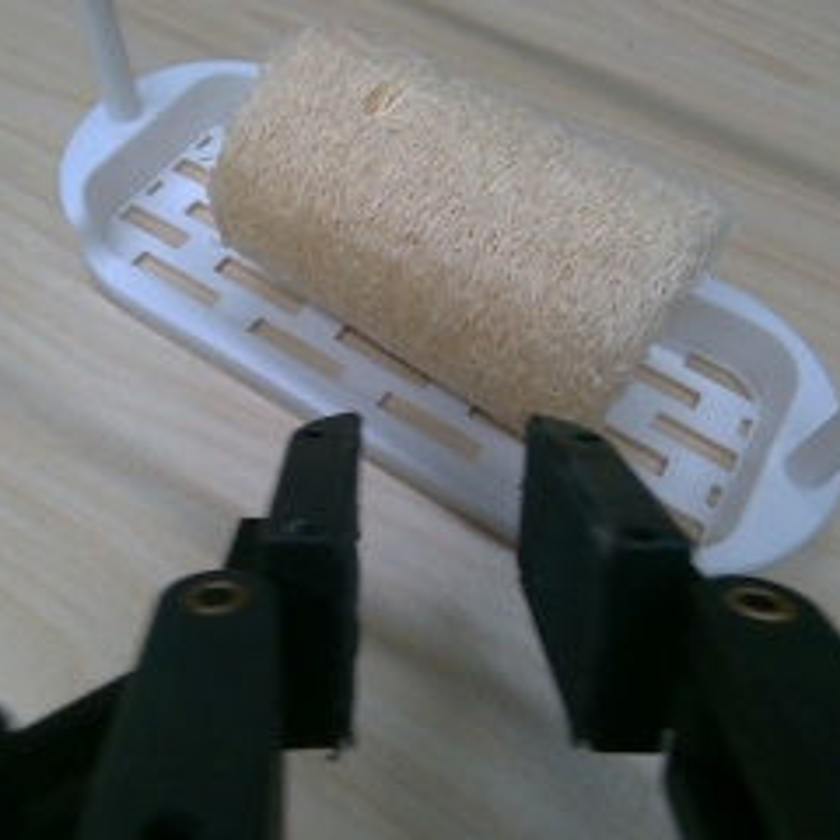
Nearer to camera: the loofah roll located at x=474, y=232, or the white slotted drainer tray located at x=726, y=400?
It looks like the loofah roll is nearer.

